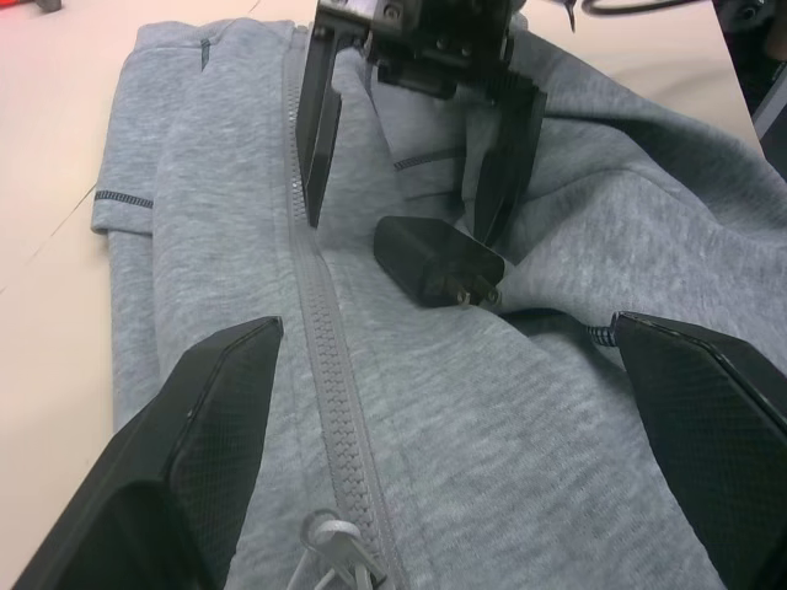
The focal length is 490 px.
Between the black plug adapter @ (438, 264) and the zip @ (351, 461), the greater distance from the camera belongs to the black plug adapter.
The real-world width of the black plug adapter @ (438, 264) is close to 50mm.
